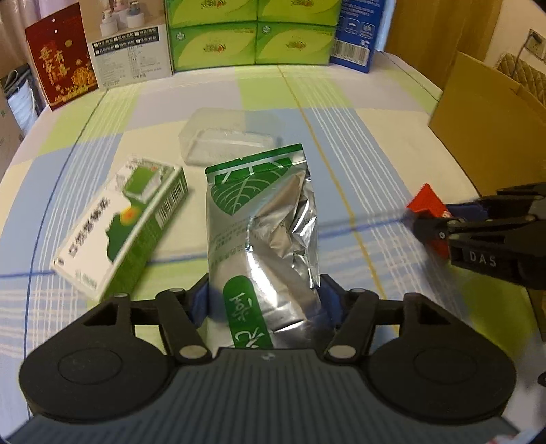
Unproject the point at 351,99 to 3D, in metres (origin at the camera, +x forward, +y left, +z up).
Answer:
(0.317, -0.117, 0.166)

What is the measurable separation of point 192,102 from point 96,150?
5.20 inches

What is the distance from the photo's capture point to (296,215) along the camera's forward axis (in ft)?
0.472

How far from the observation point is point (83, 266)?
13.0cm

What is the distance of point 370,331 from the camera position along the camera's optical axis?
0.070 m

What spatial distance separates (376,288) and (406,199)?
0.100m

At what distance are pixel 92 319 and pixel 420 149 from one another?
0.341 m

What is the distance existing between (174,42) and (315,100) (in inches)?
9.07

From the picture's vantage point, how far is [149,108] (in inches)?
11.09

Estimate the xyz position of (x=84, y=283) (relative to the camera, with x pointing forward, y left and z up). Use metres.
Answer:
(0.125, 0.114, -0.041)

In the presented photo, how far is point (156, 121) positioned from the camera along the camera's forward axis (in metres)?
0.265

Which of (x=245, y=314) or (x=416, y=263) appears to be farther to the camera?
(x=416, y=263)

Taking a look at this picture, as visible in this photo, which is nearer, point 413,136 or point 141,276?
point 141,276

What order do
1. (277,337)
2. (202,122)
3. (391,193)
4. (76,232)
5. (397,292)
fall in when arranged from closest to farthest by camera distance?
(277,337)
(76,232)
(397,292)
(391,193)
(202,122)

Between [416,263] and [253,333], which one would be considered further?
[416,263]

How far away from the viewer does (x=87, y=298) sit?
14.8cm

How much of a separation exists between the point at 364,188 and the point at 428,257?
85 mm

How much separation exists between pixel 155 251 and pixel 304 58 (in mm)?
378

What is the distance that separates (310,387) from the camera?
1.89 inches

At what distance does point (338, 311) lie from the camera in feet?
0.345

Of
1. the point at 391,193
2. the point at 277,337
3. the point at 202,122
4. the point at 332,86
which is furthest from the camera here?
the point at 332,86

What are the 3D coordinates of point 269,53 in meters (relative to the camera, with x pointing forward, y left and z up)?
(0.349, -0.001, 0.264)

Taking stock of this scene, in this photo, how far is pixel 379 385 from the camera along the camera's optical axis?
45 millimetres
